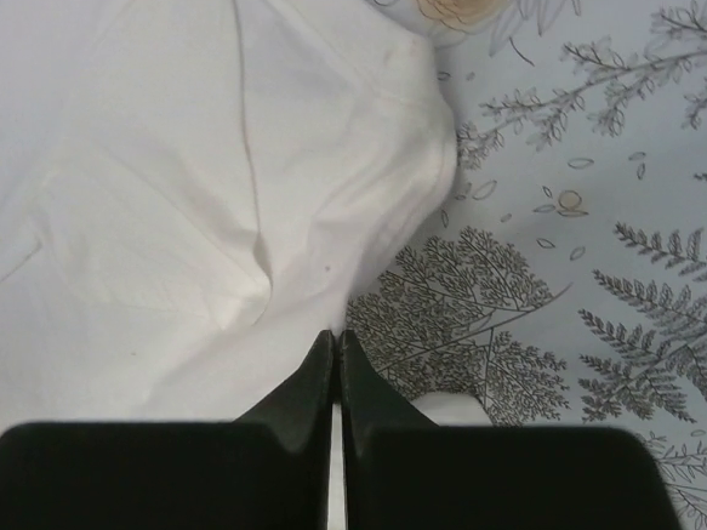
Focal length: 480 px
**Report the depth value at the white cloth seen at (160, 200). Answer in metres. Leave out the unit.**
0.272

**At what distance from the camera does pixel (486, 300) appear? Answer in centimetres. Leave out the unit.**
21.1

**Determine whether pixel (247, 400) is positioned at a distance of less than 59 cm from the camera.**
yes

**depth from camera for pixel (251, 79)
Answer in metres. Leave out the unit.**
0.222

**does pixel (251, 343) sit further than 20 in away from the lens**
no

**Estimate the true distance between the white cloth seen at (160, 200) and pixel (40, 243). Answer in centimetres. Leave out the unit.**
15.0

